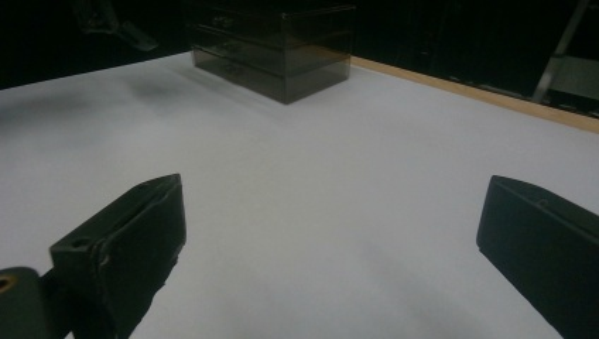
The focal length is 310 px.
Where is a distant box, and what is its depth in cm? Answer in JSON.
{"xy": [276, 48], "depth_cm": 36.1}
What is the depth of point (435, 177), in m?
0.269
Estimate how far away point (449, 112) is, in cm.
37.3
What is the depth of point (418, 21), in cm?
148.1
